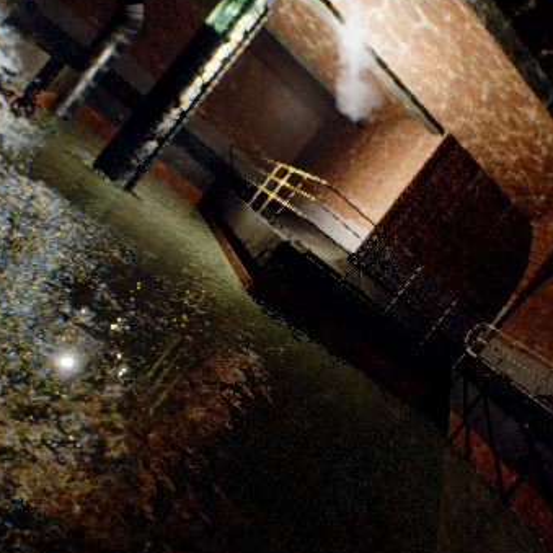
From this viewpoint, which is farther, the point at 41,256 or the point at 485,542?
the point at 41,256

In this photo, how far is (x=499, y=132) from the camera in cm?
1091

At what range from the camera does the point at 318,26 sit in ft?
45.1

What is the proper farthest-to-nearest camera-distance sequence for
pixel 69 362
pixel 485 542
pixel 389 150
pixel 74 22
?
1. pixel 74 22
2. pixel 389 150
3. pixel 69 362
4. pixel 485 542

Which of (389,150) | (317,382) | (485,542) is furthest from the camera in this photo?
(389,150)

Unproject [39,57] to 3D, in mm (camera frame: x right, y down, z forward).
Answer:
(-3637, -3457, 9228)

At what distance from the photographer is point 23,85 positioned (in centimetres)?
964

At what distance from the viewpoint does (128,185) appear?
35.9 feet

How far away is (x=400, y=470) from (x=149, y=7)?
1727 centimetres

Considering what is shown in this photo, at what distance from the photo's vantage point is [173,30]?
19640 millimetres

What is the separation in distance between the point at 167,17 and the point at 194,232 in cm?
827

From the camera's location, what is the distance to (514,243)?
44.4 ft

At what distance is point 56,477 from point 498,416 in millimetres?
7670

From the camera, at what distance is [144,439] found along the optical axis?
33.0ft

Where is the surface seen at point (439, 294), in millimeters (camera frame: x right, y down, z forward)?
(4395, 483, 13457)

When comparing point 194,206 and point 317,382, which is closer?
point 317,382

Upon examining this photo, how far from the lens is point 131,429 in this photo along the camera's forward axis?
9.95 m

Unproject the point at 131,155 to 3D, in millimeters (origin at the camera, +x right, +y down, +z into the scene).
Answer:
(-2702, -2325, 10881)

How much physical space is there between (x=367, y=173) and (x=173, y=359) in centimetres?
752

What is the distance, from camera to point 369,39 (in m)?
11.2

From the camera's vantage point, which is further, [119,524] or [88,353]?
[88,353]

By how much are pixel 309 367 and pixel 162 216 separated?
10376 millimetres

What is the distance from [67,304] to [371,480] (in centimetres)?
918
